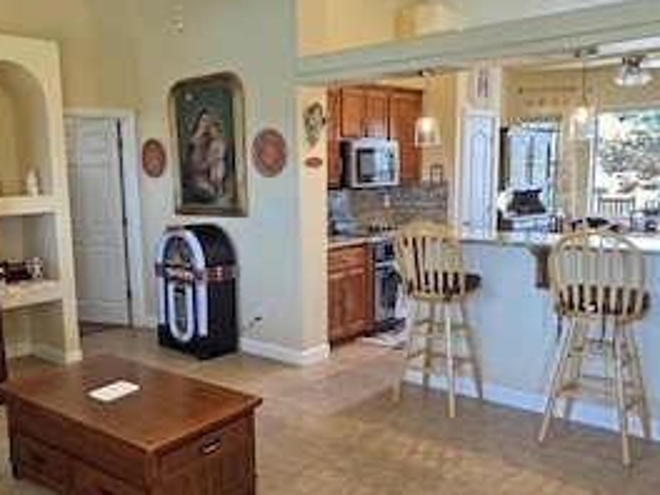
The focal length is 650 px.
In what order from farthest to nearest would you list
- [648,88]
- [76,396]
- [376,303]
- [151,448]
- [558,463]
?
[648,88], [376,303], [558,463], [76,396], [151,448]

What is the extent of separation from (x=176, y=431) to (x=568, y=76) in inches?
313

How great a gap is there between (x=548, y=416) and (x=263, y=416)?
63.4 inches

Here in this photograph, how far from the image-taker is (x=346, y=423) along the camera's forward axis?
380 centimetres

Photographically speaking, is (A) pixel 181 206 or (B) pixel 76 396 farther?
(A) pixel 181 206

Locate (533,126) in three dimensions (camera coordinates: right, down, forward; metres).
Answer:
(2.66, -1.61, 9.08)

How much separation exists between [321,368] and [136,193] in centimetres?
250

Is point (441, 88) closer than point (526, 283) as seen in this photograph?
No

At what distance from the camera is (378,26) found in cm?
642

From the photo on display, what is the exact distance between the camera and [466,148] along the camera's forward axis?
7230mm

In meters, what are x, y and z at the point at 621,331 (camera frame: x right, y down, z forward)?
(1.47, 0.44, 3.50)

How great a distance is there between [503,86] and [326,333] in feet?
17.4

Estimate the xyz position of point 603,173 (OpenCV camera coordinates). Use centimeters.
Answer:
(360, -97, 916)

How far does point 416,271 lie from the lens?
3.96 metres

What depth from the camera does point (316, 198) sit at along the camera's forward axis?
490cm

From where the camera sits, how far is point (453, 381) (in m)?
4.09

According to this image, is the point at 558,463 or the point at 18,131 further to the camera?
the point at 18,131

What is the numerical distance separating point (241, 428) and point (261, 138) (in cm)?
266

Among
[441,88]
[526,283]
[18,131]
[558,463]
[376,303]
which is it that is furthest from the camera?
[441,88]

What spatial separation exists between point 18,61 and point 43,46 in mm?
231

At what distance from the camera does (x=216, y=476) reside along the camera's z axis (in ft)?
8.79

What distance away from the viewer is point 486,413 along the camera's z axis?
401 cm

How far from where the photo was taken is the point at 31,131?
470 cm
